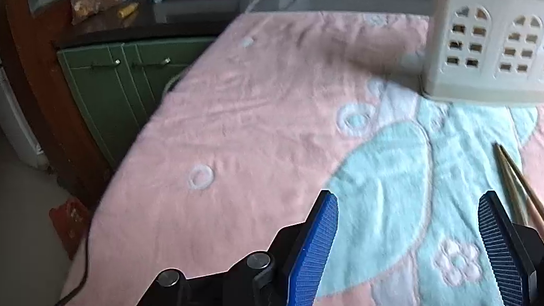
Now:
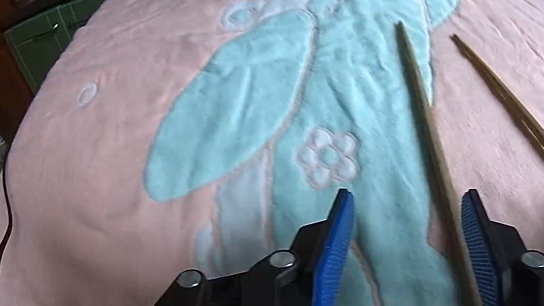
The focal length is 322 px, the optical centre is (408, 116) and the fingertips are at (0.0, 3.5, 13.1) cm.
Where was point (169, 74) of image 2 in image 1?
[299, 175]
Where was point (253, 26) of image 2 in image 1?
[371, 135]
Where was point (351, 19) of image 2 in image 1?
[457, 136]
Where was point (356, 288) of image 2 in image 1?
out of view
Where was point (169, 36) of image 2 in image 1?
[287, 132]
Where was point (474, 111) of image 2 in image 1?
out of view
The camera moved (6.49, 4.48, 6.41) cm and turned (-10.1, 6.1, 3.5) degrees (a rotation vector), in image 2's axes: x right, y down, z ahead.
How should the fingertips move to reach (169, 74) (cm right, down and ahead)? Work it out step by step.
Match in image 1: (299, 175)
Lens distortion: too large to triangulate
Estimated depth: about 20.0 cm
Right of the camera: about -18.8 cm
Down from the camera: about -3.2 cm
From the fingertips = (right, down, depth) - fingertips = (-18.8, -3.2, 20.0) - (0.0, 3.5, 13.1) = (-18.8, -6.7, 6.9) cm
Between the fingers? no
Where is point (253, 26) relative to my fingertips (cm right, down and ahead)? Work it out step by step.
Match in image 1: (371, 135)
Lens distortion: too large to triangulate
Estimated depth: about 25.0 cm
Right of the camera: about -13.5 cm
Down from the camera: about -7.8 cm
From the fingertips = (right, down, depth) - fingertips = (-13.5, -7.8, 25.0) - (0.0, 3.5, 13.1) = (-13.5, -11.3, 11.9) cm
Between the fingers? no
